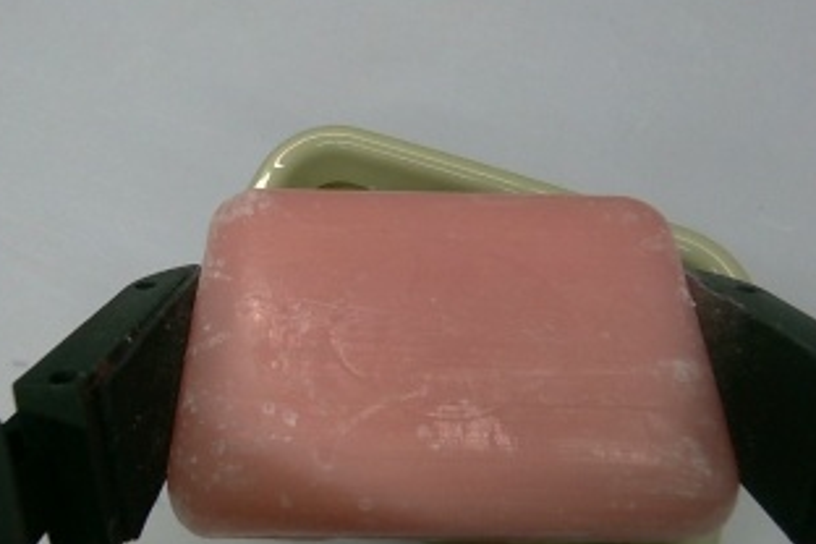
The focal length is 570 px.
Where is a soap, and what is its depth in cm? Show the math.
Position in the image: (448, 388)
Endpoints: (185, 362), (708, 369)
Size in pixels = √((708 − 185)² + (369 − 362)²) = 523 px
True size ≈ 7.2 cm
Depth = focal length × true size ÷ size in pixels = 570 × 7.2 ÷ 523 = 7.8 cm
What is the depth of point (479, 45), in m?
0.199
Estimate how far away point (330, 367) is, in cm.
7.6
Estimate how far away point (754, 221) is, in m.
0.164
